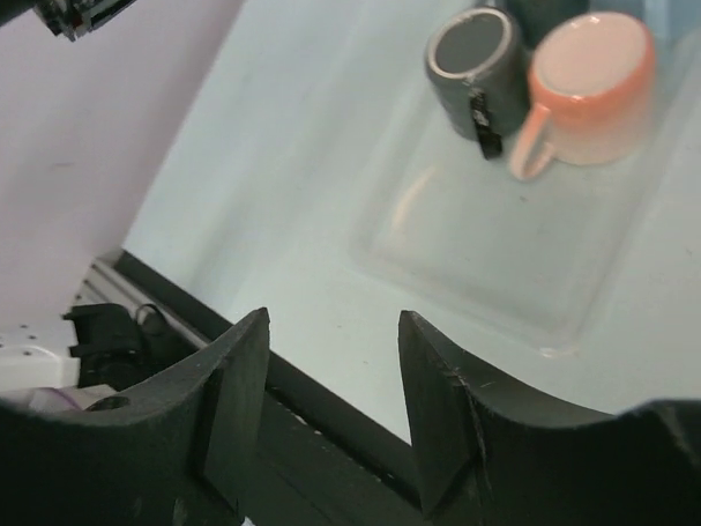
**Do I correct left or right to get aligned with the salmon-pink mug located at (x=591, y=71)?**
Going by the photo, right.

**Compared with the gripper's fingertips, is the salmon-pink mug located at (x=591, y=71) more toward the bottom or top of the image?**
The salmon-pink mug located at (x=591, y=71) is nearer the top of the image than the gripper's fingertips.

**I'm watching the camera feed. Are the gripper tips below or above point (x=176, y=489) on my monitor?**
The gripper tips appear above point (x=176, y=489) in the picture.

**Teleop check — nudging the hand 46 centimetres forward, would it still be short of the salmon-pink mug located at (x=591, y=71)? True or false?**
False.

